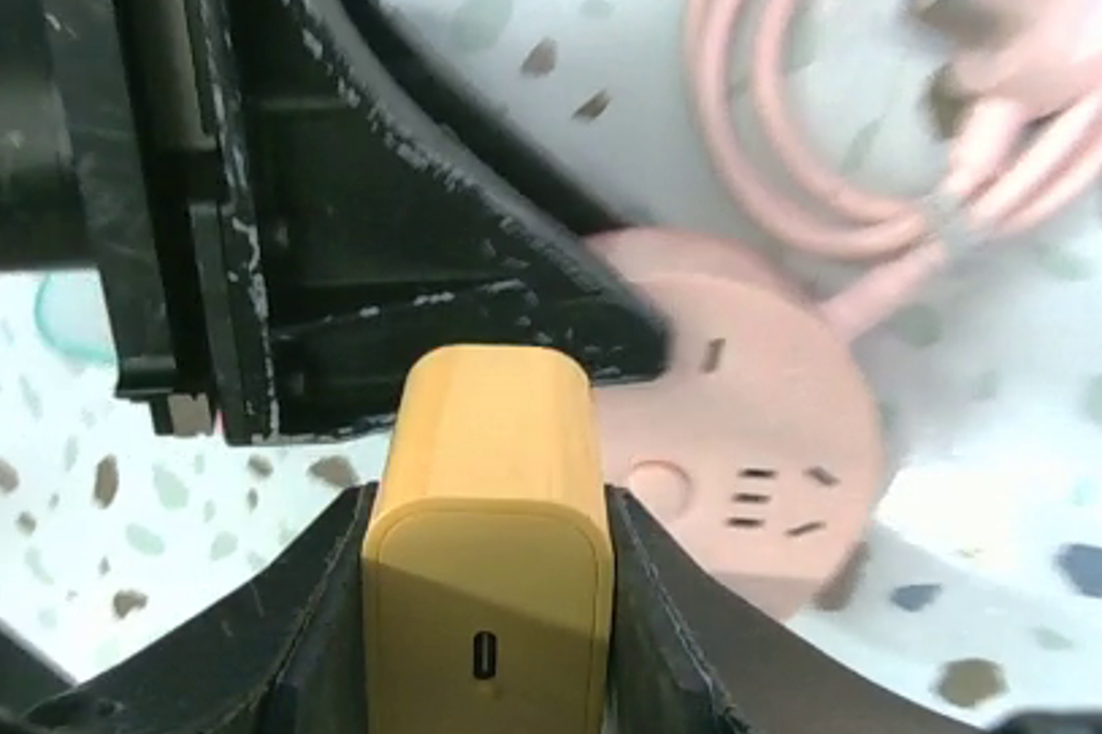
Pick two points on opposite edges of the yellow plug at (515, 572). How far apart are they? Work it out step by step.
Physical size ≈ 2.6 cm
Endpoints: (364, 572), (613, 572)
Apparent size = 613 - 364 = 249 px
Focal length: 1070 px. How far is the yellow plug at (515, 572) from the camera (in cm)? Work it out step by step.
Distance from the camera = focal length × physical size / apparent size = 1070 × 2.6 / 249 = 11.2 cm
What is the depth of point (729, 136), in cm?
26.5
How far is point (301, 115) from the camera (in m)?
0.170
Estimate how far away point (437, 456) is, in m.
0.119
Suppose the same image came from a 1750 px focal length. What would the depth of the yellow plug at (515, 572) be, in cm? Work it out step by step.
Distance from the camera = focal length × physical size / apparent size = 1750 × 2.6 / 249 = 18.3 cm
